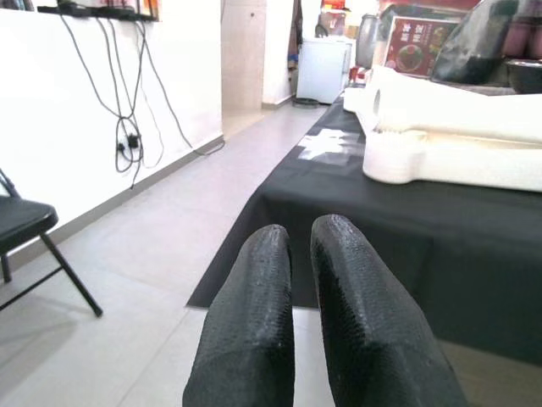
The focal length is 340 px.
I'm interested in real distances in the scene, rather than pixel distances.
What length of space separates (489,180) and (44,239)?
1.063 metres

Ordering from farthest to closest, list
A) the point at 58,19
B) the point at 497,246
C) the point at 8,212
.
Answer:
the point at 58,19 → the point at 8,212 → the point at 497,246

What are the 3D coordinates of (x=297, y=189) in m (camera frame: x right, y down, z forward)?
(0.021, -0.010, 0.289)

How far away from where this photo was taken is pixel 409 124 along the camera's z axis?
295mm

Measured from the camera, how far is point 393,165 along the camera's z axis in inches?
11.12

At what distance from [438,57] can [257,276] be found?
1.370 m

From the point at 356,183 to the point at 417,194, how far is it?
0.051 meters

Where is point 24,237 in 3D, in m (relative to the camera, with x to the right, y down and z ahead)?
(-0.596, 0.087, 0.819)

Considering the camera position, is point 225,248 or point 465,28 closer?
point 225,248

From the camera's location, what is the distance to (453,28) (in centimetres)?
116.1

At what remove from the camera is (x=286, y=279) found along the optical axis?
0.235 feet

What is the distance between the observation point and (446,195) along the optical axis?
0.281m

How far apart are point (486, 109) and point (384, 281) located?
0.285 m

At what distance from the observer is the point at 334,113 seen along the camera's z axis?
588mm

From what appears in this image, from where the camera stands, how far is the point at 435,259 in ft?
0.804

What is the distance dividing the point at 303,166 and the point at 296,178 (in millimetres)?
32

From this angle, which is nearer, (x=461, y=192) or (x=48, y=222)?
(x=461, y=192)

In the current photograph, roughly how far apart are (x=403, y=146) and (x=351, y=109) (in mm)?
328

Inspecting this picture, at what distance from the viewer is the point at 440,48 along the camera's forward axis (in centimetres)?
119.4

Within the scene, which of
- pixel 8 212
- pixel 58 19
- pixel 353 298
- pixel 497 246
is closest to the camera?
pixel 353 298

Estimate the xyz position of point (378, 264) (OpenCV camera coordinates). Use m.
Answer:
(0.022, 0.013, 0.071)

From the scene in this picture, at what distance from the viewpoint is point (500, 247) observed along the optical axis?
23.3 centimetres

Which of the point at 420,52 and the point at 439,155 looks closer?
the point at 439,155
